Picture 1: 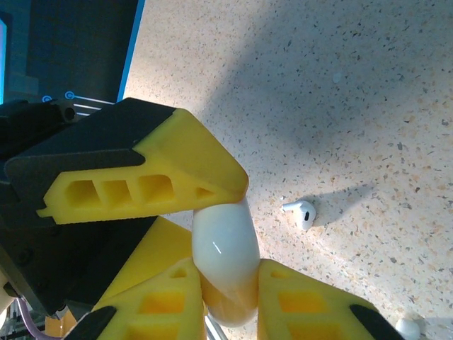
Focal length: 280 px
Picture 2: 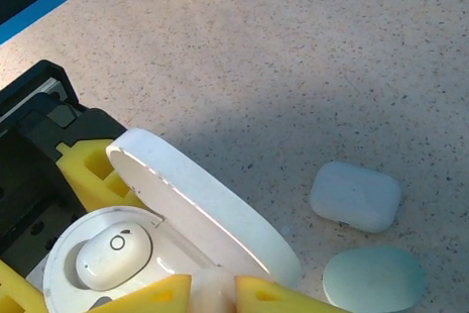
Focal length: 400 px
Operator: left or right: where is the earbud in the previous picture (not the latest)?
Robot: right
